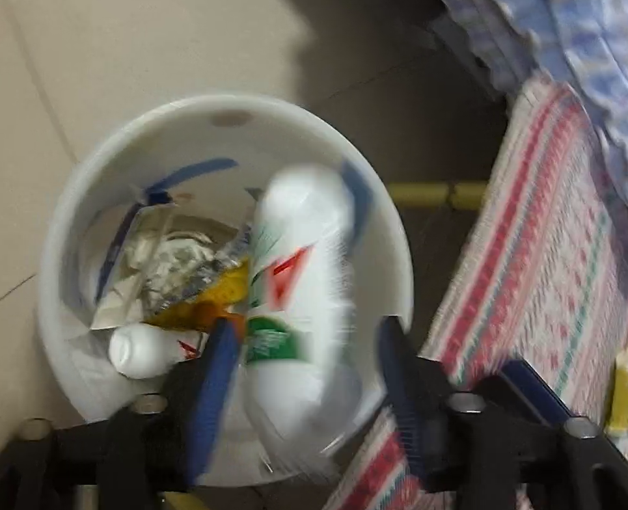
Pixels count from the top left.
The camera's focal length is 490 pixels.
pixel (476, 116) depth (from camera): 0.803 meters
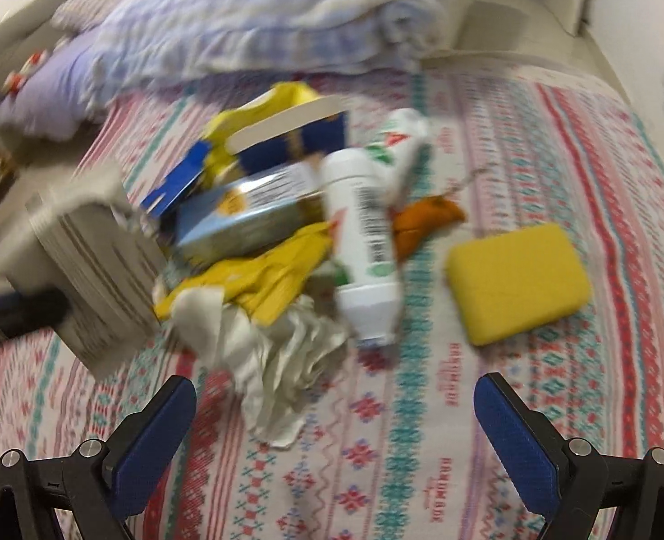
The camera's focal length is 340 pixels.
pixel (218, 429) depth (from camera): 0.189 meters
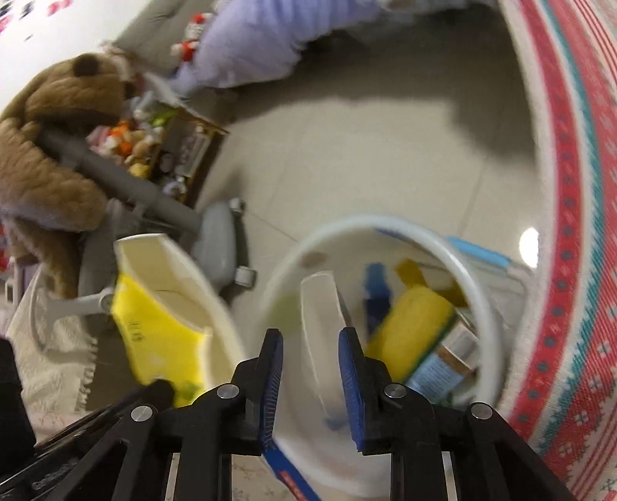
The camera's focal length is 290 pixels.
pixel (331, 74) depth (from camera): 0.799 meters
